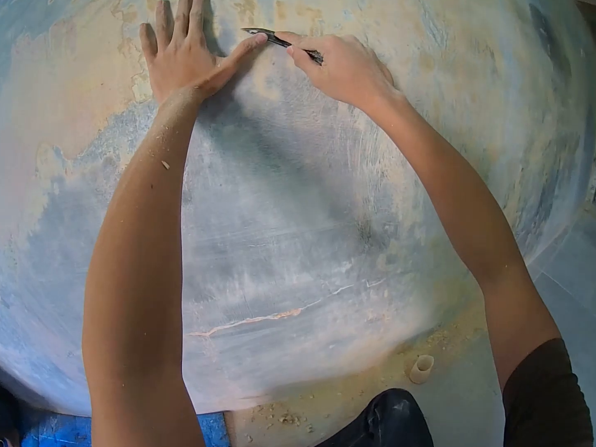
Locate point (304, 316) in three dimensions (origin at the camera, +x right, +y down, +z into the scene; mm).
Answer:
(13, 199, 518)

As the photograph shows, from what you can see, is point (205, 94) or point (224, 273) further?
point (224, 273)

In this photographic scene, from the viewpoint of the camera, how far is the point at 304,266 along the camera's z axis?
1.491 ft

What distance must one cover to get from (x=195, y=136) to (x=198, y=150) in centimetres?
2.0

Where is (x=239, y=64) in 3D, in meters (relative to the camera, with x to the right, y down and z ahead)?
(-0.071, -0.197, 0.264)

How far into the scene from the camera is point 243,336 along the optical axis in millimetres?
494

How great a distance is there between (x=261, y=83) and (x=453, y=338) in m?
1.019

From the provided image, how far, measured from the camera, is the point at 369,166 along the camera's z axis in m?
0.405

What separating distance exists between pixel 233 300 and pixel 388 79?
0.430 metres

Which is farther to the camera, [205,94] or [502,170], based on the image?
[502,170]

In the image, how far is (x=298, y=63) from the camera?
257 mm

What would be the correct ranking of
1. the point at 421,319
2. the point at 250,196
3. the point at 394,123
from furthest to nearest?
the point at 421,319
the point at 250,196
the point at 394,123

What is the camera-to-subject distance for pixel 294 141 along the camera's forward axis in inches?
13.89

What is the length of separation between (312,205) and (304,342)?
355 mm

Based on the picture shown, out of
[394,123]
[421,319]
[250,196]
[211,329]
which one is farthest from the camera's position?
[421,319]

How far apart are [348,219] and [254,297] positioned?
0.223 meters

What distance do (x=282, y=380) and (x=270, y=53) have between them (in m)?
0.755

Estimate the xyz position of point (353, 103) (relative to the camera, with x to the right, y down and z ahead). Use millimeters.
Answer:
(62, -134, 255)

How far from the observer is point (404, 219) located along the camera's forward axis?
1.572ft

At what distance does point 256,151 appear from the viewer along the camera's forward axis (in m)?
0.342

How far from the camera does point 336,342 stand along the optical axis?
0.603 metres

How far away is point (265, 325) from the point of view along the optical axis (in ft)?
1.636

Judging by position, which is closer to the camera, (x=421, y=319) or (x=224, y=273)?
(x=224, y=273)
